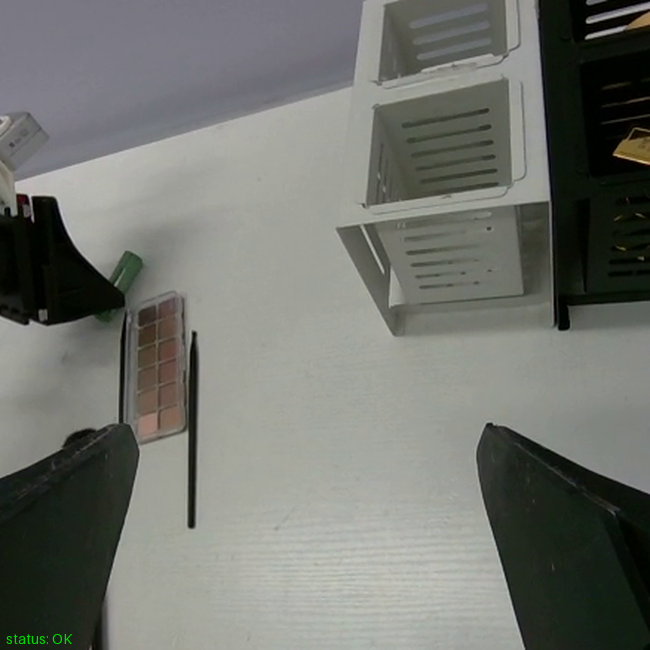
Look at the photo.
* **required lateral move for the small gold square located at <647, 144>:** right
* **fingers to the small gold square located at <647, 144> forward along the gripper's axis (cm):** 19
